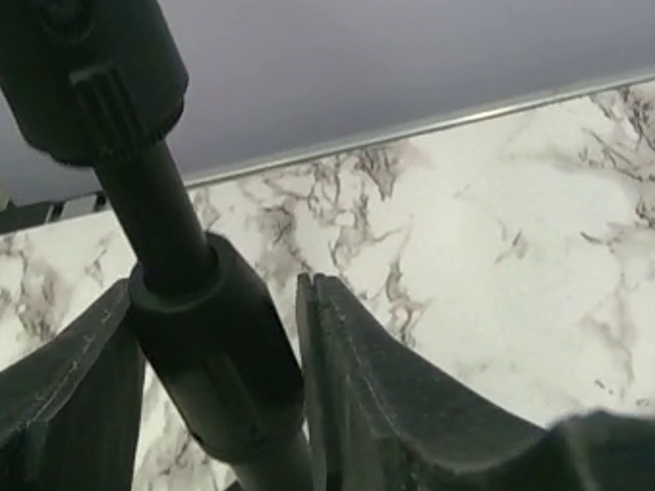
### Give the depth of point (371,10) relative to the camera. In centimeters, please. A rough figure will do.
38

### what is distance of the mic stand @ (159,190) to the camera
In centimeters, please. A rough figure will do.
10

### Find the real distance, not the image one, between point (346,16) and the mic stand @ (159,190). In centimeters, please. A rough figure will do.
31

### Check whether the distance from the camera to point (55,24) exceeds 4.3 centimeters.
yep

